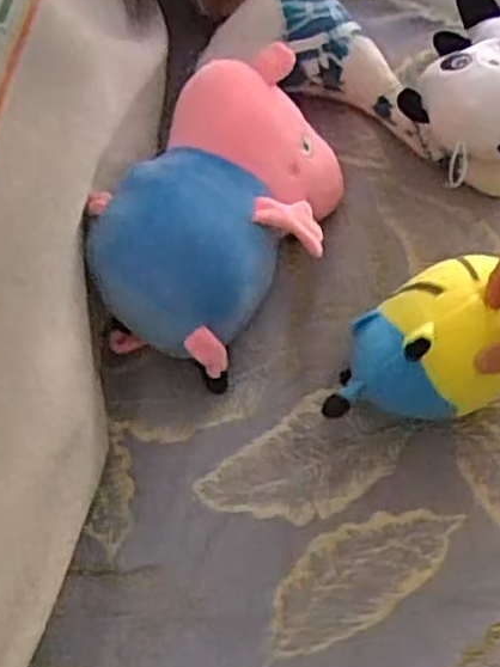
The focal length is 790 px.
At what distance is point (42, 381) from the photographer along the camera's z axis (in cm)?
53.4

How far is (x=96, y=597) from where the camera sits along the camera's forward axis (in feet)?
1.91

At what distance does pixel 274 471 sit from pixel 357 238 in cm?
23.5

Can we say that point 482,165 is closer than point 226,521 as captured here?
No

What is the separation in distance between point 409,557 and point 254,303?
235 mm

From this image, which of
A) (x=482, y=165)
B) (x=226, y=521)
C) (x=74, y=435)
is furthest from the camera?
(x=482, y=165)

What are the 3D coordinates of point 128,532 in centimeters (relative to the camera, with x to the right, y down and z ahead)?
(-9.4, 15.6, 61.4)

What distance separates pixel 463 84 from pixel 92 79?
312mm

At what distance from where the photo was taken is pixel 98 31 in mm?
667

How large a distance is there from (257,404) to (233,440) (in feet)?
0.12

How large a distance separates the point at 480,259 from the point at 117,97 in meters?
0.32

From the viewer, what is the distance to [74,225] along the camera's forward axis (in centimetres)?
57.9

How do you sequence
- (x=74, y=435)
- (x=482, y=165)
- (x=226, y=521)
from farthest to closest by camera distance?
(x=482, y=165) > (x=226, y=521) > (x=74, y=435)

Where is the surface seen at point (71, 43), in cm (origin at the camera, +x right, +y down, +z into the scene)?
(-13.5, -22.0, 63.4)

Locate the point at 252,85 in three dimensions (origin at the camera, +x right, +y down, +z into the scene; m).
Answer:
(0.004, -0.203, 0.673)

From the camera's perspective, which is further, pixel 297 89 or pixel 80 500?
pixel 297 89

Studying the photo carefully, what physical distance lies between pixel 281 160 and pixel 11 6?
0.745 feet

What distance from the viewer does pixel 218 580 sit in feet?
1.91

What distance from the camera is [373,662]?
1.795ft

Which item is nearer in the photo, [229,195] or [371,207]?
[229,195]

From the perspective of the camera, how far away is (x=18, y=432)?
1.668ft

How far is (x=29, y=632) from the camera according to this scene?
50.0 centimetres

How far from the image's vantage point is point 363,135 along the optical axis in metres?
0.77
